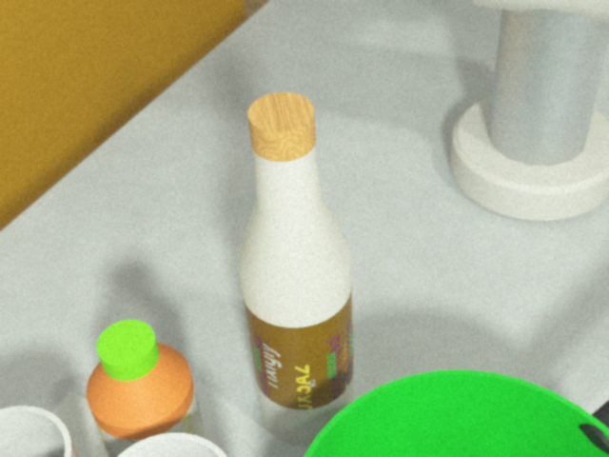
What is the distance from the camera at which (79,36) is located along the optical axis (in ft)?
2.98

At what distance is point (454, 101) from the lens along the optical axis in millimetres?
770

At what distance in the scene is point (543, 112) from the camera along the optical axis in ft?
2.01

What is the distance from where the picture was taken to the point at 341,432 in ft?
1.42

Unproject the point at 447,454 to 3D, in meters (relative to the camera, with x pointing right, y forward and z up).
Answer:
(0.082, 0.488, -0.129)

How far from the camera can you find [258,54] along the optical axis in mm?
843

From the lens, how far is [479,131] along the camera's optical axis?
68.0 cm

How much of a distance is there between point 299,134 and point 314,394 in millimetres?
174

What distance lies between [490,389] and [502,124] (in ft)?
0.86

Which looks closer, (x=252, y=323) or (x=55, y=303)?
(x=252, y=323)

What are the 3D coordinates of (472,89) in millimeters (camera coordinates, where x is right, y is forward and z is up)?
(154, 782, 128)

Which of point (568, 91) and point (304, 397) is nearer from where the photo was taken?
point (304, 397)

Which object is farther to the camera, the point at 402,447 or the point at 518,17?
the point at 518,17

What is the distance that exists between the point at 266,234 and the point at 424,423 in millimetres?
142

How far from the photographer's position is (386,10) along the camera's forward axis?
0.89 m

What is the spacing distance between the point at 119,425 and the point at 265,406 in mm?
102

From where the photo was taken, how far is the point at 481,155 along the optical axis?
2.162ft
